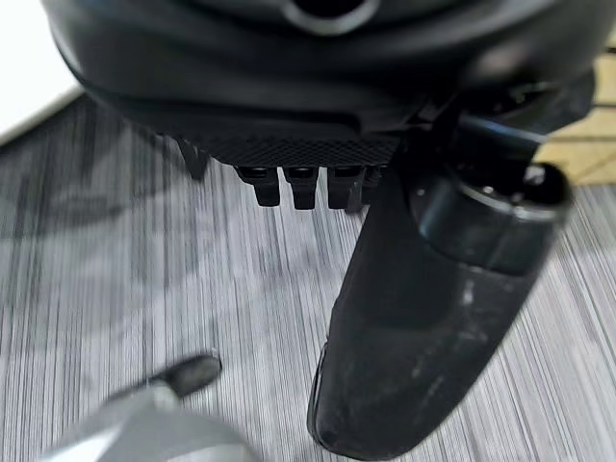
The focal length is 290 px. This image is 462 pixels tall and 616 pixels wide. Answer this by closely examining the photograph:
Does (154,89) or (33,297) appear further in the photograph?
(33,297)

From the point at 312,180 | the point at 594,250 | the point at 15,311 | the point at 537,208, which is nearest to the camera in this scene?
the point at 537,208

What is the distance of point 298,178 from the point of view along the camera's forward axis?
0.116m

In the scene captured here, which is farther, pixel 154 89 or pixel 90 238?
pixel 90 238

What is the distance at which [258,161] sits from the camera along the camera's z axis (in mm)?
82

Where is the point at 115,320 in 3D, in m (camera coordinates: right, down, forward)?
(-0.409, 0.153, 0.574)

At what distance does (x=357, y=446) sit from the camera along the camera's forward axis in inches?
3.14

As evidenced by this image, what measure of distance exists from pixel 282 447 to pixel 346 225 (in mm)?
489

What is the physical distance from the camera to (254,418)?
564 mm

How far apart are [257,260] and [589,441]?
34.96 inches

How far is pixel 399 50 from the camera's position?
1.70 inches

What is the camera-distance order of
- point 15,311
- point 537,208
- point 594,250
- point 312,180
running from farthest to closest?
point 594,250
point 15,311
point 312,180
point 537,208

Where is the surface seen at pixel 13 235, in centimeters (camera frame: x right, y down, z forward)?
(-62.5, -1.6, 58.2)

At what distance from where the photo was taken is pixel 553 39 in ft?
0.140

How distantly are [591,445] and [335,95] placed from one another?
3.341ft

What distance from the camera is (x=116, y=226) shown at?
24.65 inches

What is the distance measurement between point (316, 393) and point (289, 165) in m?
0.066

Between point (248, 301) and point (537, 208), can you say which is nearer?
point (537, 208)

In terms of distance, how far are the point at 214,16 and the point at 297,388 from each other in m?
0.643

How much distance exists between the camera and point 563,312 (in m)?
0.776

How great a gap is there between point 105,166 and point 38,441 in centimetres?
55.0

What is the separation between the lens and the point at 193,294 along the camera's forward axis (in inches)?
24.19

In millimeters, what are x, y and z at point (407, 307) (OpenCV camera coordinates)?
(16, 12, 55)
